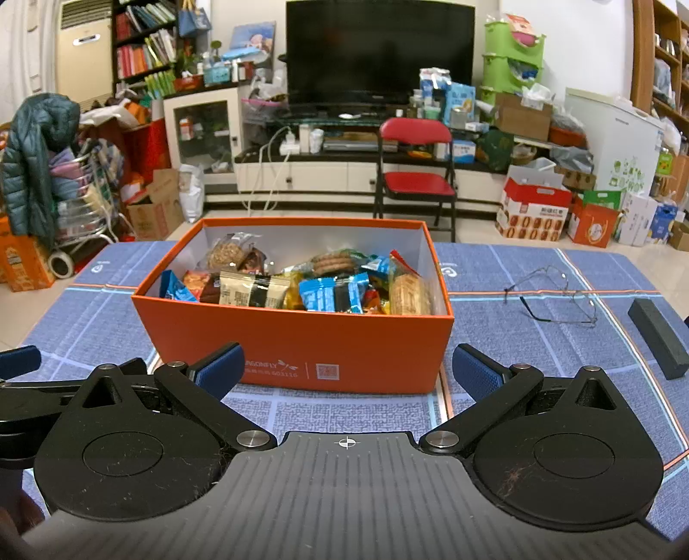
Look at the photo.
| the surface at 227,150 rearward offset from the blue wrapper at 334,295 | 132.9 cm |
| the surface at 569,159 rearward offset from the round cracker pack at 409,295 | 102.8 cm |
| the surface at 205,72 rearward offset from the surface at 242,225 | 96.4 cm |
| the surface at 137,278 rearward offset from the beige-and-black packet at 252,291 | 16.5 cm |
